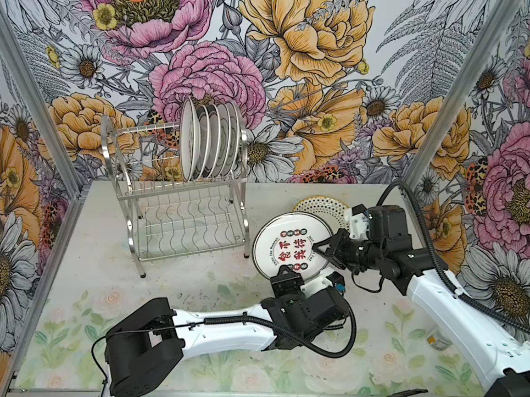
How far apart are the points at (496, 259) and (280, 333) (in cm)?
67.0
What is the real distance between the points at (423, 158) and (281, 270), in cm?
71.2
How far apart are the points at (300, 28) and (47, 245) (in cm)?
96.7
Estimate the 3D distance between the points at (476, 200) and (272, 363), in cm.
69.8
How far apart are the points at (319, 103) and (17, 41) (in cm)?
83.1
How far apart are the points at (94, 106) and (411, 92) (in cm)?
92.6
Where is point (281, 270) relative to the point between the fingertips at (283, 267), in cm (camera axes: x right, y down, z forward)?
-0.8, 0.5, -1.8
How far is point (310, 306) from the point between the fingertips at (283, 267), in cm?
20.9
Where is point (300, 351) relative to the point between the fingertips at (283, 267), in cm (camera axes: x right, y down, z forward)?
5.1, 21.9, 5.1
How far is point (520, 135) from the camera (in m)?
0.804
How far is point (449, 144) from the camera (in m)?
1.057
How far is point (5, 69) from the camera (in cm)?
88.7
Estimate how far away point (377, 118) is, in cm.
107.4
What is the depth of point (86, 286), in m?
0.993
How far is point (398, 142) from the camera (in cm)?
114.6
